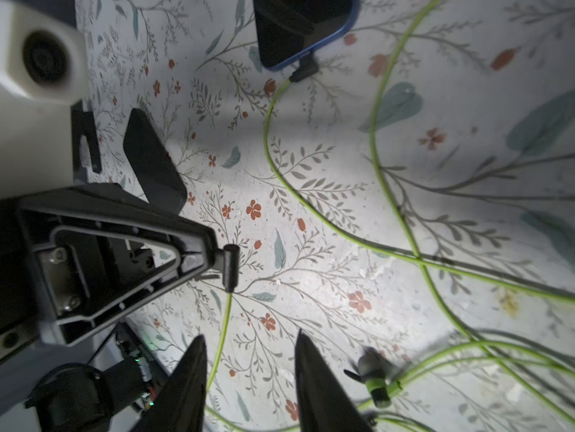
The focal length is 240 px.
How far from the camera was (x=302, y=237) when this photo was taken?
189 mm

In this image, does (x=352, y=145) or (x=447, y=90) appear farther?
(x=352, y=145)

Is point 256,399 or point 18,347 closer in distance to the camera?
point 18,347

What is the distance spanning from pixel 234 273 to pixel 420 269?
0.11 meters

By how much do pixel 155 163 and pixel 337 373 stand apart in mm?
279

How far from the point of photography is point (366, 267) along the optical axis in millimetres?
166

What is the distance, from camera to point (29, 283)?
0.09 meters

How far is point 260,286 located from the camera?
22.0 centimetres

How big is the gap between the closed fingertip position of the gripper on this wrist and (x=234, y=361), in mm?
192

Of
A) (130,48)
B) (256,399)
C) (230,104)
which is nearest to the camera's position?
(230,104)

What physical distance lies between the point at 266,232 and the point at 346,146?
90 mm

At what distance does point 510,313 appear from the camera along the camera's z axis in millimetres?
132

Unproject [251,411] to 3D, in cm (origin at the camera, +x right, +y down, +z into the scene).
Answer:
(-3.8, 18.8, 25.0)

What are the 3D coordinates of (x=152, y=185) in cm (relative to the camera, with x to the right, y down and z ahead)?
(-17.4, -3.7, 29.0)

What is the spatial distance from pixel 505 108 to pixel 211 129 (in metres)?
0.20

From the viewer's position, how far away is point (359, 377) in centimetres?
17.4

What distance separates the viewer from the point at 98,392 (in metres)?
0.31

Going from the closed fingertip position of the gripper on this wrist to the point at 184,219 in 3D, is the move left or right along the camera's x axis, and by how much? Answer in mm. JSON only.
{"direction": "left", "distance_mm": 34}

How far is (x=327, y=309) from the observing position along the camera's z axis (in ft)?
0.61

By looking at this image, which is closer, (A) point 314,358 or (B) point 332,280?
(A) point 314,358

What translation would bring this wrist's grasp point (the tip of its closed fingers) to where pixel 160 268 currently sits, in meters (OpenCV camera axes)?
(-0.045, -0.027, 0.008)

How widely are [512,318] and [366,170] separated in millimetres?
96

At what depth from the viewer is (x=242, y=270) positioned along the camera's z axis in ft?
0.75

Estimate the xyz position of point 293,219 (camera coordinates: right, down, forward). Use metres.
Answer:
(0.003, 0.003, 0.191)

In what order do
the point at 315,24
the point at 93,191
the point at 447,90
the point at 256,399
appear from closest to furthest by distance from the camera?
the point at 93,191, the point at 447,90, the point at 315,24, the point at 256,399

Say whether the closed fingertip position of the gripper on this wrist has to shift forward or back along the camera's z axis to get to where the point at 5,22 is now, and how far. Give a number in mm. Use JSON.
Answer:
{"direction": "back", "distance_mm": 20}

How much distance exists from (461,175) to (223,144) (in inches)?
6.94
